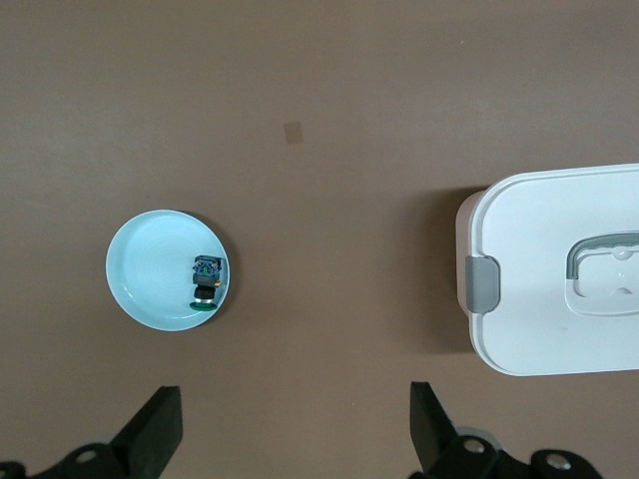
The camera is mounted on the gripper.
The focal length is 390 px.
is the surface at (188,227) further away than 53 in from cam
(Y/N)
N.
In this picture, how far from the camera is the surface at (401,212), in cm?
Estimated at 57.2 cm.
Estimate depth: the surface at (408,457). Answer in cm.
Somewhere near 64.0 cm.
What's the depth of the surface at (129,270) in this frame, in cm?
Roughly 58.3 cm from the viewpoint.
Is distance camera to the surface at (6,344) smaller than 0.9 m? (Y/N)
Y.
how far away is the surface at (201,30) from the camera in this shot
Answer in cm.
About 53.2 cm.
